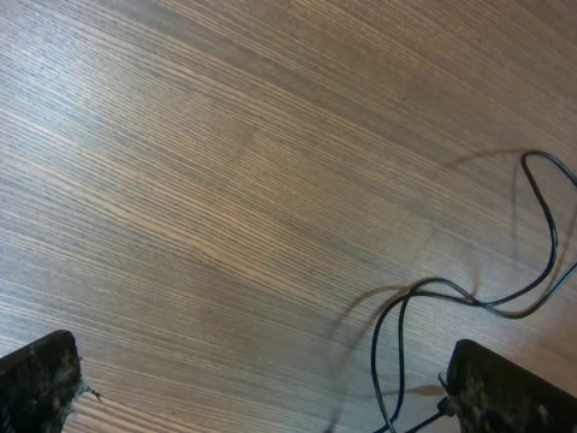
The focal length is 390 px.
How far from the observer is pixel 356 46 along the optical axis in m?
0.28

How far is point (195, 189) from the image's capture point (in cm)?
26.8

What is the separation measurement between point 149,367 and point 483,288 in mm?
281

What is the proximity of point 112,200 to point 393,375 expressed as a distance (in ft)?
0.87

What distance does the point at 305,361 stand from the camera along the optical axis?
30.9 centimetres

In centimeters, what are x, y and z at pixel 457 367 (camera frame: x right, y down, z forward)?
(4.0, 3.6, 9.4)

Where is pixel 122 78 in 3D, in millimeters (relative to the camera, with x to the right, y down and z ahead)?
(-108, -89, 246)

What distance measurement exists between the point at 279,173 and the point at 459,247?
16.6 cm

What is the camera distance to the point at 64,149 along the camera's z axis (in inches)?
9.58

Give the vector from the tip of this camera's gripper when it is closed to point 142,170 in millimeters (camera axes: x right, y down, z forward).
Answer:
(-93, -65, 163)

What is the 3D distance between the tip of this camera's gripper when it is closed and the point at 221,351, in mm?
211

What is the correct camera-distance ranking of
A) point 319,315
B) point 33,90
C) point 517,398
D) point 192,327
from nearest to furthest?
point 517,398 → point 33,90 → point 192,327 → point 319,315

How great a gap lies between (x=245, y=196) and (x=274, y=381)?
0.484 ft

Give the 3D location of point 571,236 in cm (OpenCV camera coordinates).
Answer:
(25.3, 1.8, 35.9)

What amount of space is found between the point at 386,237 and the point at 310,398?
0.471 feet

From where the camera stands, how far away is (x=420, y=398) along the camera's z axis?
0.34 m

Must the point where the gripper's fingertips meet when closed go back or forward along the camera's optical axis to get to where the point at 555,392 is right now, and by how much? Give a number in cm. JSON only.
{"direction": "back", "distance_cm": 2.6}

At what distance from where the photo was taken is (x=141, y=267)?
0.873 ft

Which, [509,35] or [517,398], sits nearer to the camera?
[517,398]

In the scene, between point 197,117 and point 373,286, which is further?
point 373,286

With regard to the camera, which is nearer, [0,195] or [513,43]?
[0,195]

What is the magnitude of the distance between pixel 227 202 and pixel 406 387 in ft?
0.73

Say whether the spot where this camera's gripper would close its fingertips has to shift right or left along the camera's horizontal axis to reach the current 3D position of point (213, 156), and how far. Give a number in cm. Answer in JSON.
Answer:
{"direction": "left", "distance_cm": 4.7}

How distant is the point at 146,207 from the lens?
26.1 centimetres

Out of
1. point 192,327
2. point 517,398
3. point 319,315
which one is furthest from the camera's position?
point 319,315

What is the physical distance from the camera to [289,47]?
0.27 meters

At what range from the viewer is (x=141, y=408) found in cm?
28.1
